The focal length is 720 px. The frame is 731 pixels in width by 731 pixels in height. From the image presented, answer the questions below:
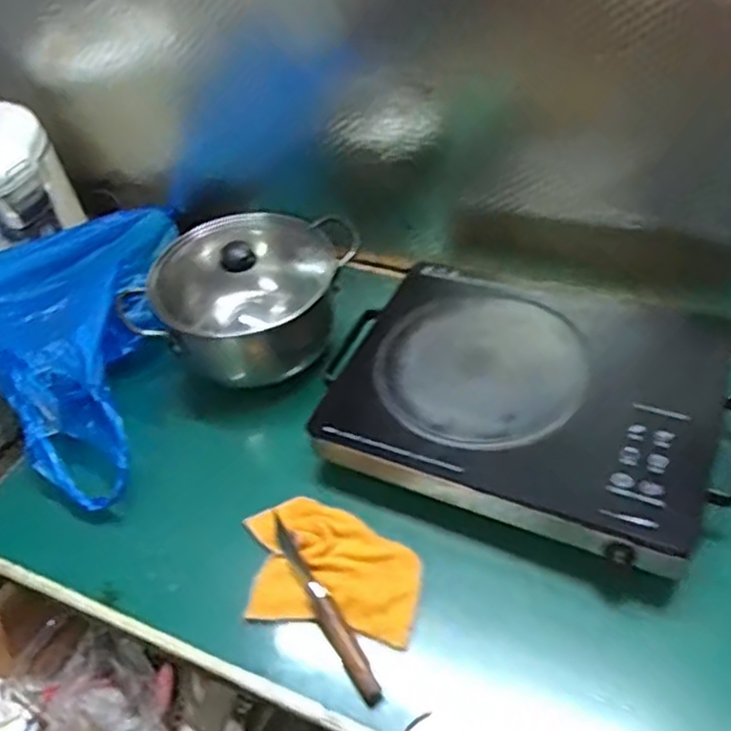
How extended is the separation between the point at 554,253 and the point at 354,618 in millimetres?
520

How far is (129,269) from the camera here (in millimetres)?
938

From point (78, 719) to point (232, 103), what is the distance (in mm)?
858

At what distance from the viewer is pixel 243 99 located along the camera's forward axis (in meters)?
1.107

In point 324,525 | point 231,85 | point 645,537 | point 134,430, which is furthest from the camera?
point 231,85

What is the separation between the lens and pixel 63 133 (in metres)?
1.141

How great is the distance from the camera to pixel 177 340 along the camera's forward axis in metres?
0.826

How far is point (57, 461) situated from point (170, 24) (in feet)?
1.939

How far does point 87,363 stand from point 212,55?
19.87 inches

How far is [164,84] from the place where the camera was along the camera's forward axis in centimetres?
106.1

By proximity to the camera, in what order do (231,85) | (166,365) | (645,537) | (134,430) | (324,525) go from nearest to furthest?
(645,537) → (324,525) → (134,430) → (166,365) → (231,85)

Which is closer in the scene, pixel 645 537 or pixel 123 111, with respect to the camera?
pixel 645 537

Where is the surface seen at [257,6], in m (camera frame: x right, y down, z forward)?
(-0.153, -0.509, 1.014)

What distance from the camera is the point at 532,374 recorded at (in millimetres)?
783

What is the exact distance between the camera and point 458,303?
0.898 m

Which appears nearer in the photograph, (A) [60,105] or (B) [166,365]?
(B) [166,365]

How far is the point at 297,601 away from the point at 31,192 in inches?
26.57

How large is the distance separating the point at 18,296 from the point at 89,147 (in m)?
0.372

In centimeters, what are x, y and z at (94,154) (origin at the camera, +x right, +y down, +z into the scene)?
(-44.4, -34.7, 117.6)

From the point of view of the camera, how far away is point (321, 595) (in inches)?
26.34

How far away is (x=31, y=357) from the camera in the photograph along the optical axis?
85.7cm

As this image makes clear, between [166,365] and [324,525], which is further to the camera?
[166,365]

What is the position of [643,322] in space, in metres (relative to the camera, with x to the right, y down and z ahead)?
(0.353, -0.055, 0.909)
